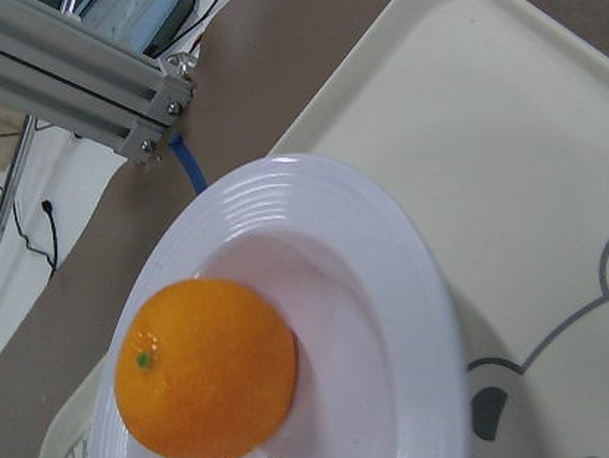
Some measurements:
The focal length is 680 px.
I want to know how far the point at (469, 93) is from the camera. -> 271 mm
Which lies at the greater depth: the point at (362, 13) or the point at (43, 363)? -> The point at (43, 363)
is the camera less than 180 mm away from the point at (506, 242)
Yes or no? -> No
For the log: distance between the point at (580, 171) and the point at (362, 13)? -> 153 mm
